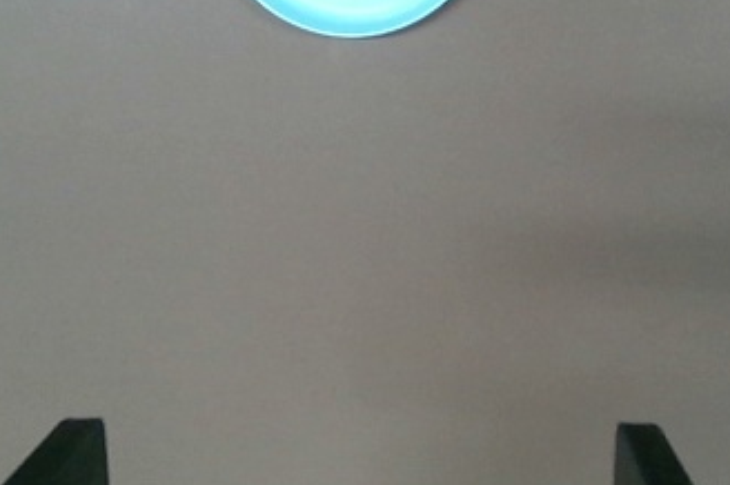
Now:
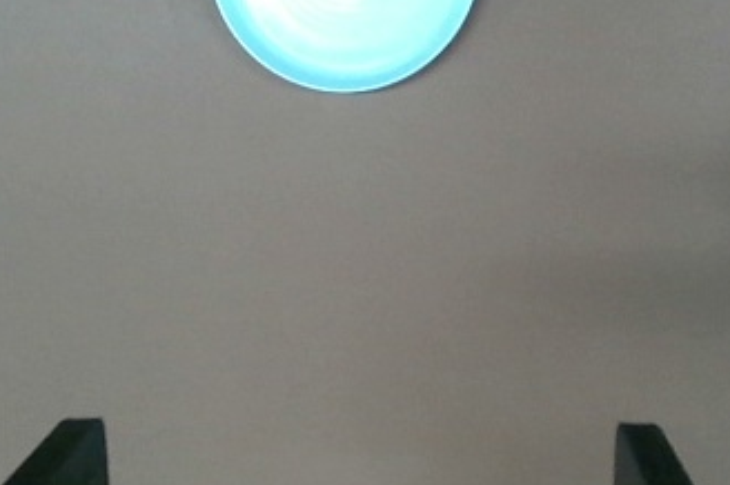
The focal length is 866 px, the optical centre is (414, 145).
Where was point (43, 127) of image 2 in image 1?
[40, 73]
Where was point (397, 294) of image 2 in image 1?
[405, 247]
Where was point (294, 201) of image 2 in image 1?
[299, 150]
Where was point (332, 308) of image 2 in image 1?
[338, 260]
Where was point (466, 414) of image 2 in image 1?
[474, 369]
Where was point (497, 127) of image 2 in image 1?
[510, 75]
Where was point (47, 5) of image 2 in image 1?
out of view
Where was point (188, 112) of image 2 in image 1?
[189, 58]
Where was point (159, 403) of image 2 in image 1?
[162, 355]
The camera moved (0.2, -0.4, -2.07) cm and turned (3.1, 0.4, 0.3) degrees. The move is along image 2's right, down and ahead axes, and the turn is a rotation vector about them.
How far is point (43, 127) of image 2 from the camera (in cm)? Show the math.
In image 1: (40, 73)
Lens distortion: small
With the camera's turn undone = (40, 73) rotated by (-3.1, -0.4, -0.3) degrees = (34, 122)
Shift in x = 34 - 43 = -9 px, too small to triangulate
Depth ≈ 62.1 cm
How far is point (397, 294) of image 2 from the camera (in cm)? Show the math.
In image 1: (405, 247)
Lens distortion: small
With the camera's turn undone = (405, 247) rotated by (-3.1, -0.4, -0.3) degrees = (400, 295)
Shift in x = 400 - 397 = 3 px, too small to triangulate
Depth ≈ 62.1 cm
